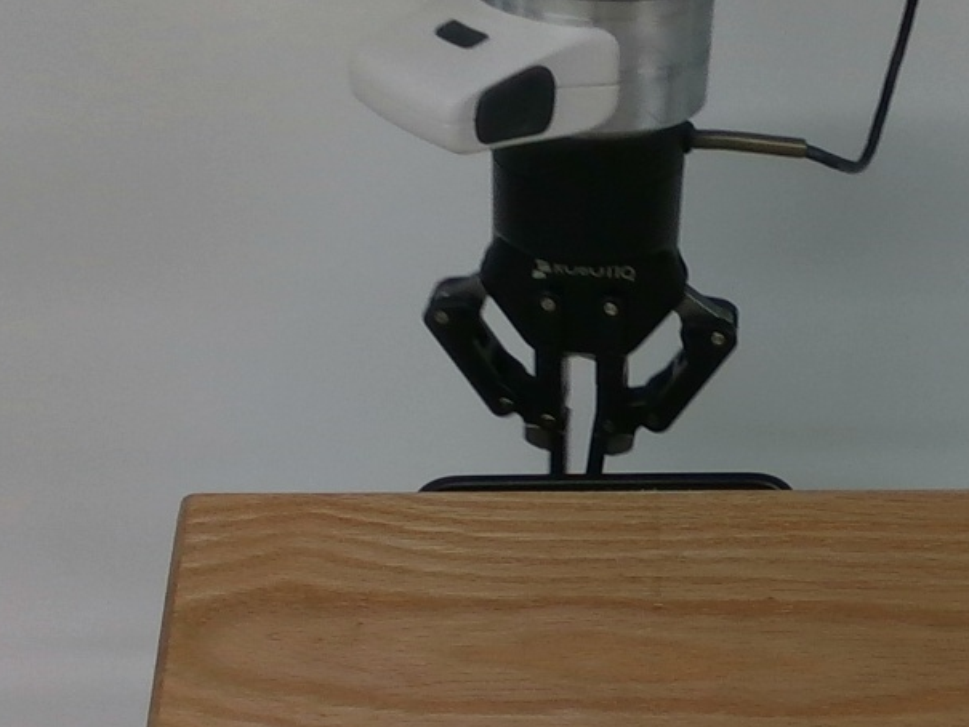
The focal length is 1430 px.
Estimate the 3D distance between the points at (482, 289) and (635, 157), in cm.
9.5
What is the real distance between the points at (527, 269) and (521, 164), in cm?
5.5
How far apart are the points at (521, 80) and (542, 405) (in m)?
0.164
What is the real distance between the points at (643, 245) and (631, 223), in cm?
1.1
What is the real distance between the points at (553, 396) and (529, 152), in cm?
11.6
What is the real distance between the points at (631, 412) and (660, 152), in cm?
12.3
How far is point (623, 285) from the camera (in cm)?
56.7
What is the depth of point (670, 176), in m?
0.533
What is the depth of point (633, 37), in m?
0.481
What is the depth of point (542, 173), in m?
0.516
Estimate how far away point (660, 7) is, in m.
0.480
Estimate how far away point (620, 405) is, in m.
0.597
